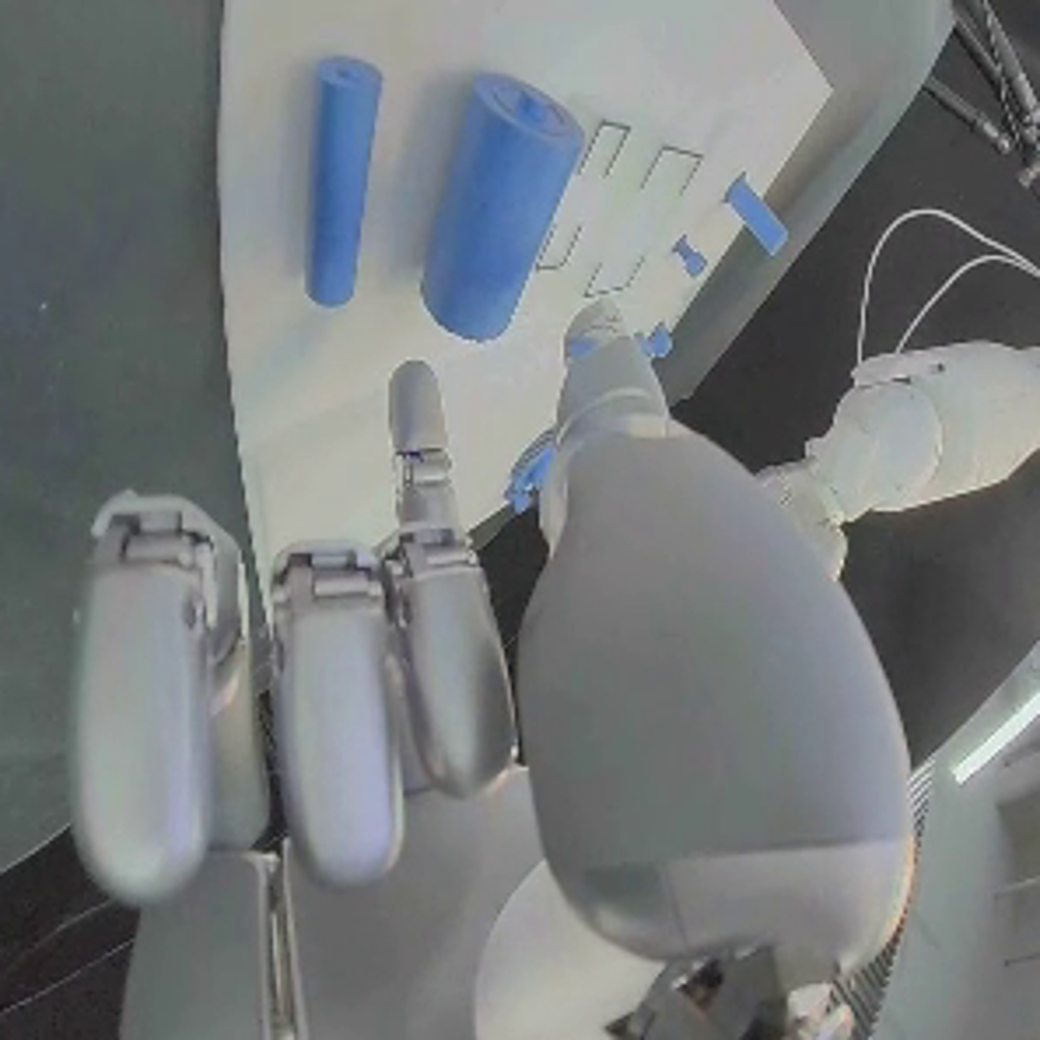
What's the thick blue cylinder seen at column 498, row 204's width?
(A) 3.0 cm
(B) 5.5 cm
A
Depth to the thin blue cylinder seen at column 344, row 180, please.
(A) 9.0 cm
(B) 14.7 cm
A
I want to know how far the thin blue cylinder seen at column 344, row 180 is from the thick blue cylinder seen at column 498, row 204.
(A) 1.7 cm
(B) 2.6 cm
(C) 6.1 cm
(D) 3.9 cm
D
